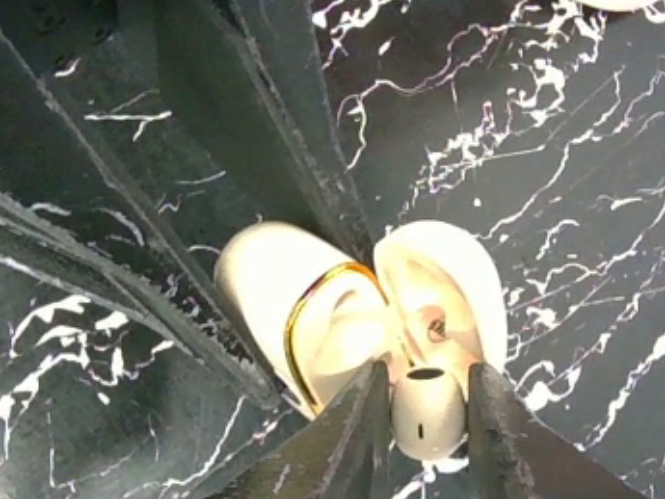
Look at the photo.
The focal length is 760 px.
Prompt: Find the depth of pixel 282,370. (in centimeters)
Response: Roughly 13.9 centimeters.

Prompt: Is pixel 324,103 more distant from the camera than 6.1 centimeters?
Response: yes

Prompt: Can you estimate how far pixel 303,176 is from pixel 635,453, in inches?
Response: It comes to 16.1 inches.

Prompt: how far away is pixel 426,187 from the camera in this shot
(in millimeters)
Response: That's 428 millimeters.

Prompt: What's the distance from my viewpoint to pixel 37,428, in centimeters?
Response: Maybe 34.6 centimeters.

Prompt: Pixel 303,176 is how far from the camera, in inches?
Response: Depth: 5.3 inches.

